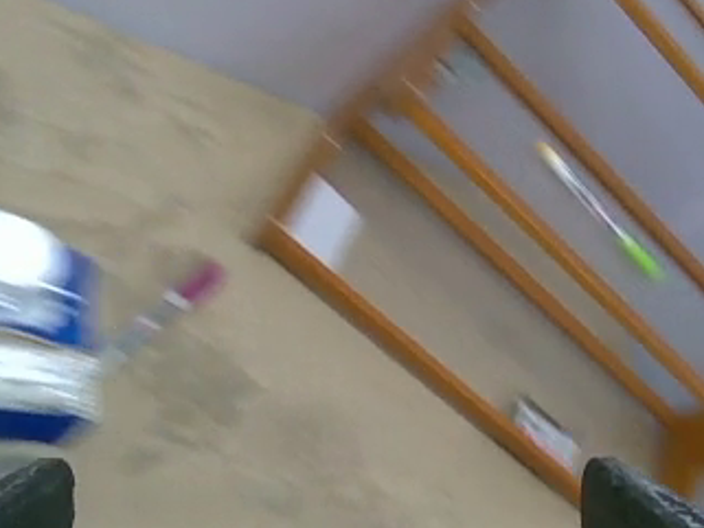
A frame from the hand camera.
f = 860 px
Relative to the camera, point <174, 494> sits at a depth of 51.1 cm.
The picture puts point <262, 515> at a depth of 54.2 cm.
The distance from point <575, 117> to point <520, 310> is 20.1 cm.
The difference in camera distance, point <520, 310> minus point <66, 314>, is 55.2 cm.
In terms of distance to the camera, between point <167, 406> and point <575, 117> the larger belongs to point <575, 117>.
